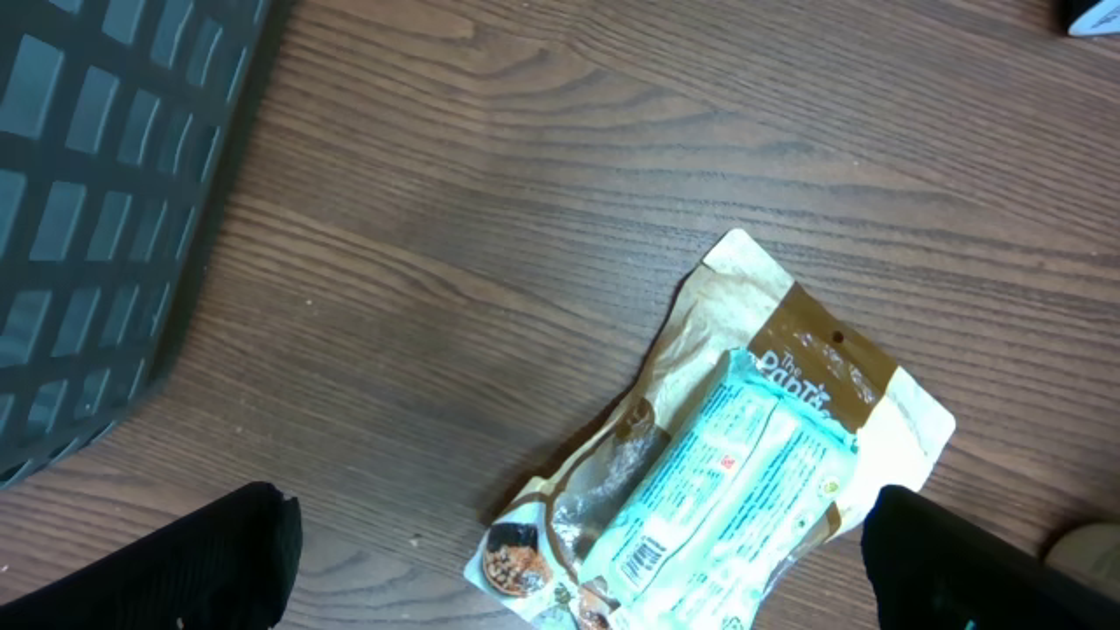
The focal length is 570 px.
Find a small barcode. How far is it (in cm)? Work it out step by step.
Location: (643, 560)
Endpoints: (630, 580), (656, 542)
Size in pixels = √((656 - 630)² + (580 - 542)²) = 46 px
Actual size ≈ 2.1 cm
Distance from the camera = focal length × actual size / size in pixels = 570 × 2.1 / 46 = 26.0 cm
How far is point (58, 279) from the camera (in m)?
0.187
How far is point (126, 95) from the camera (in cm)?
18.8
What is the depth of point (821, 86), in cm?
29.5
